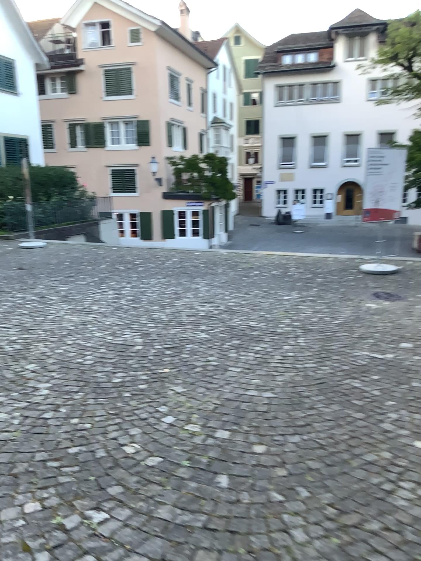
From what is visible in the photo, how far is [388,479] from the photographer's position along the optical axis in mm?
2176

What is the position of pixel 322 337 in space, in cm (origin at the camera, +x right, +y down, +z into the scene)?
(111, 62, 456)

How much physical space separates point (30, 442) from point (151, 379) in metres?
1.07

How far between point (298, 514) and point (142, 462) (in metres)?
0.80

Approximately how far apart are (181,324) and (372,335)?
1.95 meters

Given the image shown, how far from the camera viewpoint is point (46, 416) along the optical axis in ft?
9.10

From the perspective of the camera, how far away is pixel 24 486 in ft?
6.85

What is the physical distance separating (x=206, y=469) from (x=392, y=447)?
3.34 ft

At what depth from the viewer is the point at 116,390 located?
10.5ft

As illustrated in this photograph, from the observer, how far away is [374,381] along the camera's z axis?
3445 mm

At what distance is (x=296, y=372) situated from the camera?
3594 millimetres

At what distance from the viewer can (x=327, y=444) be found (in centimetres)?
249

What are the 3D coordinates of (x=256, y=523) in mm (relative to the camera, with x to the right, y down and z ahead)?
(187, 997, 1856)

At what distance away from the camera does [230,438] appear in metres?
2.55

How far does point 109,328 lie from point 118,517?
2972mm

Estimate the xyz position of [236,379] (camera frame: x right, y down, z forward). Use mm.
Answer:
(201, 775, 3434)

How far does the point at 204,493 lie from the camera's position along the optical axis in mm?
2057
